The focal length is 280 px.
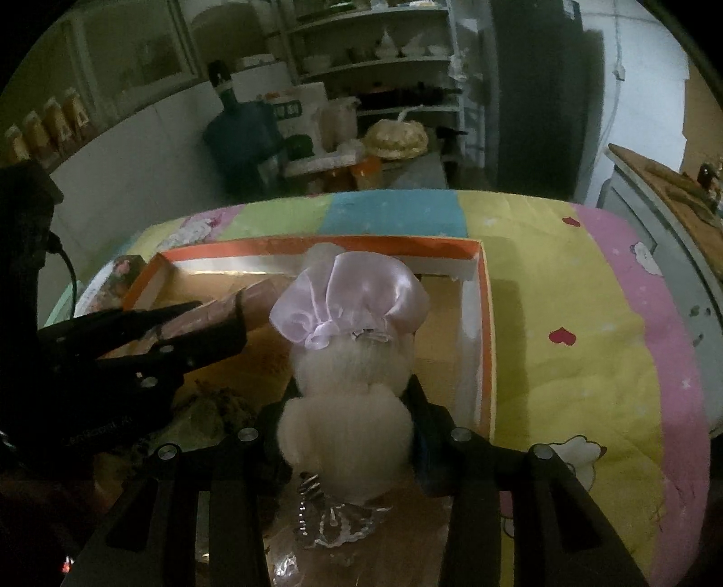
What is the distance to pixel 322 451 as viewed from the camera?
0.07 metres

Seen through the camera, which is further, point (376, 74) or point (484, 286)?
point (376, 74)

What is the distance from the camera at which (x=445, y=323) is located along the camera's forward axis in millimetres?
156

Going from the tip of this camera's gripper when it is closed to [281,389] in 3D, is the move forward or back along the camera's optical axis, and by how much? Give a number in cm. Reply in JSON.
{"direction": "forward", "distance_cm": 2.0}

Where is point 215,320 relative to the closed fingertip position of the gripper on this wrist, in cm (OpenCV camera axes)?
(-7.7, -3.0, 0.8)

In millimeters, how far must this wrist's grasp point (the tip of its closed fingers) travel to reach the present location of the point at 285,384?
47

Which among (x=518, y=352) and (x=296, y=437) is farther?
(x=518, y=352)

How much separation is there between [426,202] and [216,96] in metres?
1.09

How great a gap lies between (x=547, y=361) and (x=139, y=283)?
1.120 feet

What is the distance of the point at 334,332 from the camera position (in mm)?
96

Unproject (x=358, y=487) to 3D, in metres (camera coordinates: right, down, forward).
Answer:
(0.001, 0.054, 0.071)

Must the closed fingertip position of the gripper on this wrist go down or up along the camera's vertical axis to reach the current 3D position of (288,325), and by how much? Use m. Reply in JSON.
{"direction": "up", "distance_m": 0.030}

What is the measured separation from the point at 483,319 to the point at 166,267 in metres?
0.30

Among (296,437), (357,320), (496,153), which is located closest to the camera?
(296,437)

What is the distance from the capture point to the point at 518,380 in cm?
12.5

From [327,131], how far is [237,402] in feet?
4.28

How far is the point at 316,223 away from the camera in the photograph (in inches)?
10.20

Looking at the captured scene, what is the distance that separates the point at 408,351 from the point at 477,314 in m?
0.06

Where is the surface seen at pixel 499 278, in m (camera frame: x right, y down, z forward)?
(0.099, -0.020, 0.172)

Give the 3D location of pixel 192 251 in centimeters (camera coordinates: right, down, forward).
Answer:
(-15.1, -5.2, 22.2)

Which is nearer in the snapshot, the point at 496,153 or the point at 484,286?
the point at 484,286

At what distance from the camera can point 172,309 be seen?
0.512 feet

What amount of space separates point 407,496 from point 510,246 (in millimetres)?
187

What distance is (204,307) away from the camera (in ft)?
0.48

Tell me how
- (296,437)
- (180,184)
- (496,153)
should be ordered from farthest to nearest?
(496,153) > (180,184) > (296,437)

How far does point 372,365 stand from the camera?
0.295 ft

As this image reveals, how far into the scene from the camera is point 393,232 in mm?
227
